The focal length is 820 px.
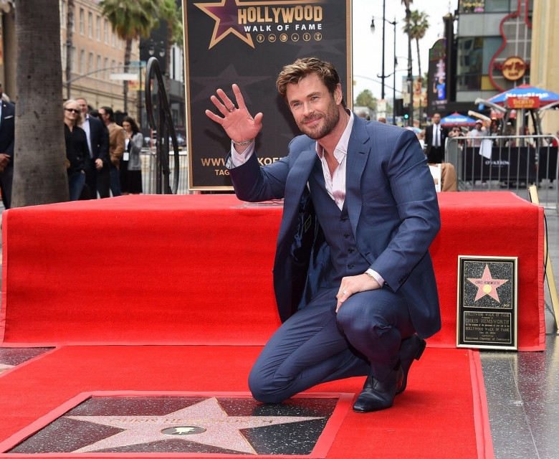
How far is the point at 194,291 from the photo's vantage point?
5.61 m

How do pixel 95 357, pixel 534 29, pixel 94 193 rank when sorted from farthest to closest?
pixel 534 29
pixel 94 193
pixel 95 357

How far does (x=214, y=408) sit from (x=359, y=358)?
77cm

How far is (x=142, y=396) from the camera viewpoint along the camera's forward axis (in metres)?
4.33

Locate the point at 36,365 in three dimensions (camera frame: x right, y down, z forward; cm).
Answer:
(-152, 85, 511)

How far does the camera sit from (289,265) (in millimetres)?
4109

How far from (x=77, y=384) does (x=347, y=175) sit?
2011mm

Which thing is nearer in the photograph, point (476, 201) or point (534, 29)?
point (476, 201)

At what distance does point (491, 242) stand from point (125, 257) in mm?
2456

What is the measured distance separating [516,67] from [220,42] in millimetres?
48793

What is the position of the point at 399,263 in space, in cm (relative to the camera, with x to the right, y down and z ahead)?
(54, 15, 364)

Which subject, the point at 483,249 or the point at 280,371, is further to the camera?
the point at 483,249

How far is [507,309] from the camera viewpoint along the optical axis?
17.5ft

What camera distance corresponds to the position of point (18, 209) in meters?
5.64

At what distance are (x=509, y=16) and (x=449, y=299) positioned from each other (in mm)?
53802

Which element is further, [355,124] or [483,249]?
[483,249]

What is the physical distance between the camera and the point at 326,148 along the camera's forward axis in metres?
4.00

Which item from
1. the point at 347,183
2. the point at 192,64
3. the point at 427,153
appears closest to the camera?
the point at 347,183

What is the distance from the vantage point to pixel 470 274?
5.34 m

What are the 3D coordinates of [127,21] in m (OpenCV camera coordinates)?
(-9.92, -13.57, 53.12)

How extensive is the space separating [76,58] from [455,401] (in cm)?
6791

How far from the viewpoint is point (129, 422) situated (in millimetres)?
3889

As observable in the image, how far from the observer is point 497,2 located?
5691 centimetres
